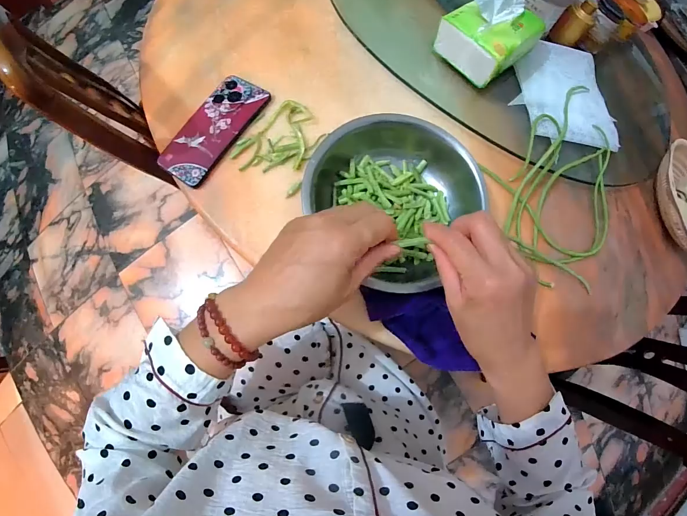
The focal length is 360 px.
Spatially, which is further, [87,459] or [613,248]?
[613,248]

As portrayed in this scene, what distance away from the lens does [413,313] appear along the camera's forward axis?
0.391 metres

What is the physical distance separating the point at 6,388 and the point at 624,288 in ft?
6.814

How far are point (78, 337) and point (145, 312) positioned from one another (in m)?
0.321

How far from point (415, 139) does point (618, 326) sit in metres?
0.429

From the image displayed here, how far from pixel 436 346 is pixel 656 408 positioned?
5.656 ft

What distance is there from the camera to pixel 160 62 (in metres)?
0.437

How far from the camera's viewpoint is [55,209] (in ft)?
3.653

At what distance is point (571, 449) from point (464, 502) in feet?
0.422

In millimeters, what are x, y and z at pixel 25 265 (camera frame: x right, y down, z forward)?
(-1325, -19, 1062)

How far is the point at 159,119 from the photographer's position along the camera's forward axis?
1.438ft

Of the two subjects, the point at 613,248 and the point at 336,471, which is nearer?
the point at 336,471

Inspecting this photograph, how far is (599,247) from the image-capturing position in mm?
441

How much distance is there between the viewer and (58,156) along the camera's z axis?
1.161 metres

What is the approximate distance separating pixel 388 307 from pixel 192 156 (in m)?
0.311

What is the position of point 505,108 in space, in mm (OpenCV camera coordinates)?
(235, -224, 457)

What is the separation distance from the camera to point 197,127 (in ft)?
1.413

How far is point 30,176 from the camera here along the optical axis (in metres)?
1.126

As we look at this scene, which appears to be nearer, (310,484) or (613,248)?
(310,484)

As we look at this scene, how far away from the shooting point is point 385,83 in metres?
0.464

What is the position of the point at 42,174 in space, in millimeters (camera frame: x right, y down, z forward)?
(-1319, -420, 1141)
